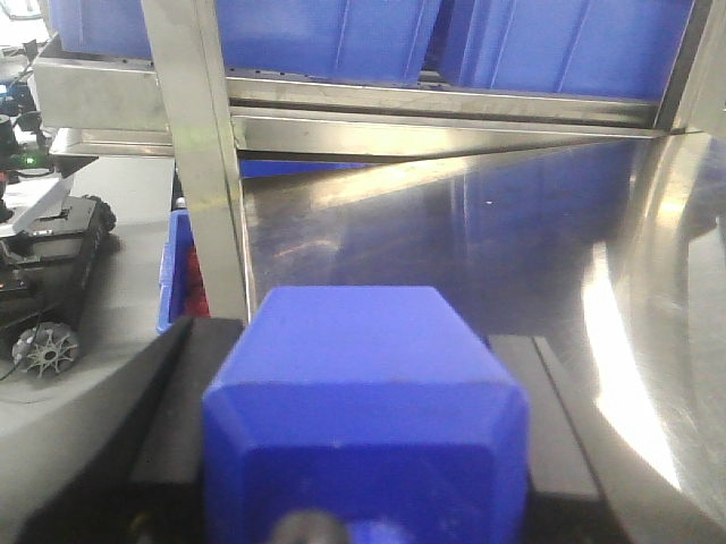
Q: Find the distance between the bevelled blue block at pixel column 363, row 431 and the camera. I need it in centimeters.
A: 6.9 centimeters.
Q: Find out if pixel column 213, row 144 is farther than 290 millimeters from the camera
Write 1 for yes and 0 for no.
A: 1
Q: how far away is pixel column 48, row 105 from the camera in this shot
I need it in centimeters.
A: 58.3 centimeters.
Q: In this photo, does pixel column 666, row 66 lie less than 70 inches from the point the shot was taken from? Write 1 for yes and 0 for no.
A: 1
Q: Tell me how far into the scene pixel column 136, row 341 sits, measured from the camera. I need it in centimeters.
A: 141.5 centimeters.
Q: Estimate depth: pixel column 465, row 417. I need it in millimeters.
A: 70 millimeters.
